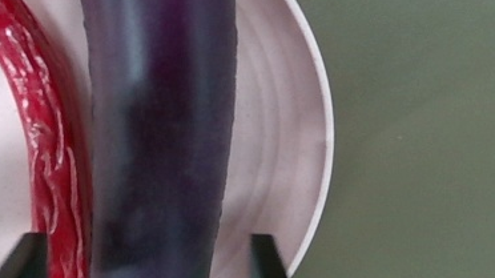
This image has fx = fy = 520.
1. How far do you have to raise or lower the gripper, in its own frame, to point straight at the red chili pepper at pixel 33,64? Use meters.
Up 0.061 m.
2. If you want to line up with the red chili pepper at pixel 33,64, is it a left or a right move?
Left.
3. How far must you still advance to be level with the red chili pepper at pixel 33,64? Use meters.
Roughly 0.007 m.
